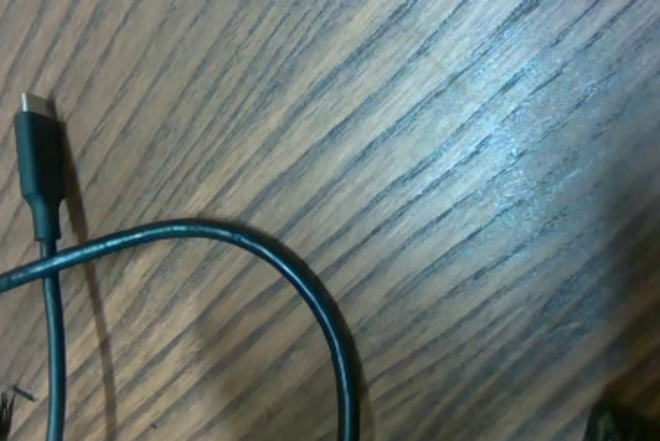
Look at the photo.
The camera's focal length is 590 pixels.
Prompt: What is the length of the black plug at its widest or tallest, whichever is longer?
(A) 4.1 centimeters (B) 6.1 centimeters (C) 2.8 centimeters
Response: (A)

Prompt: Looking at this photo, what's the depth of the black plug?
(A) 34.6 centimeters (B) 16.0 centimeters
Response: (B)

